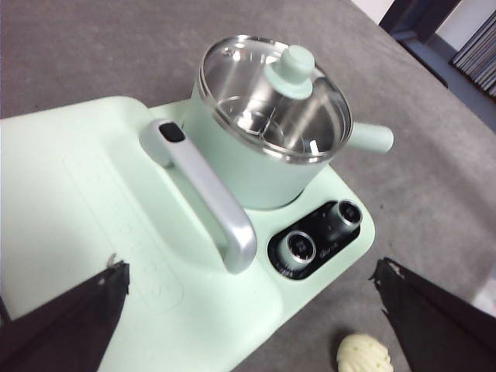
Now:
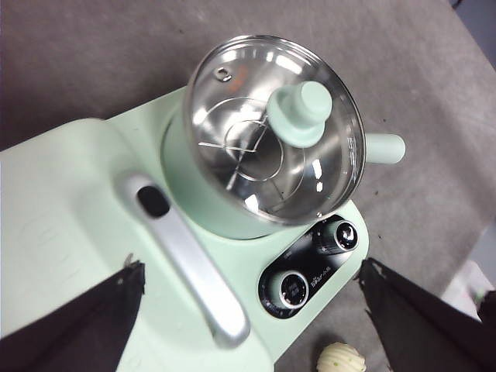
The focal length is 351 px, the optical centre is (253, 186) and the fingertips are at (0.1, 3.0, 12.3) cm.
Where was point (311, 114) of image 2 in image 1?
[298, 63]
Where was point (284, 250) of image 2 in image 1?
[292, 223]
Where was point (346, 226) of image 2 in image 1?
[349, 205]
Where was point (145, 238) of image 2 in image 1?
[163, 176]
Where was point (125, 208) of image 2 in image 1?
[150, 153]
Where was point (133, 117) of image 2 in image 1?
[157, 110]
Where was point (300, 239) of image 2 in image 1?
[307, 217]
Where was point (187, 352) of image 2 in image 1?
[199, 268]
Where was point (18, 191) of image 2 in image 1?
[64, 133]
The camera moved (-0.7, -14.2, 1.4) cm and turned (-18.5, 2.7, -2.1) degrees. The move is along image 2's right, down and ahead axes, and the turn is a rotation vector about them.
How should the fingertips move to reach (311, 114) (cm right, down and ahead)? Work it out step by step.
In image 1: (298, 63)
Lens distortion: small
With the camera's turn undone = (298, 63) rotated by (18.5, -2.7, 2.1) degrees = (296, -83)
Shift in y = -83 - 114 = -197 px
Pixels from centre = -83 - 186 = -269 px
Depth = (focal length * move down - pixels from centre * move ahead) / shift = (351 * (-14.2) - (-269) * 1.4) / (-197) = (-4984.2 - (-376.6)) / (-197) = -4607.6 / (-197) = 23.4 cm
Right of the camera = (x - centre x) * depth / focal length = (311 - 253) * 23.4 / 351 = 3.9 cm
Down from the camera = (y - centre y) * depth / focal length = (114 - 186) * 23.4 / 351 = -4.8 cm
Offset = (right, down, depth) - fingertips = (3.9, -4.8, 23.4) - (0.1, 3.0, 12.3) = (3.8, -7.8, 11.1) cm
Would closing now pinch that exact spot? no
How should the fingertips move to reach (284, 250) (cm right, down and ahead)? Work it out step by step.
In image 1: (292, 223)
Lens distortion: small
With the camera's turn undone = (292, 223) rotated by (18.5, -2.7, 2.1) degrees = (276, 110)
Shift in y = 110 - 250 = -140 px
Pixels from centre = 110 - 186 = -76 px
Depth = (focal length * move down - pixels from centre * move ahead) / shift = (351 * (-14.2) - (-76) * 1.4) / (-140) = (-4984.2 - (-106.4)) / (-140) = -4877.8 / (-140) = 34.8 cm
Right of the camera = (x - centre x) * depth / focal length = (284 - 253) * 34.8 / 351 = 3.1 cm
Down from the camera = (y - centre y) * depth / focal length = (250 - 186) * 34.8 / 351 = 6.3 cm
Offset = (right, down, depth) - fingertips = (3.1, 6.3, 34.8) - (0.1, 3.0, 12.3) = (3.0, 3.3, 22.5) cm
Would closing now pinch that exact spot? no
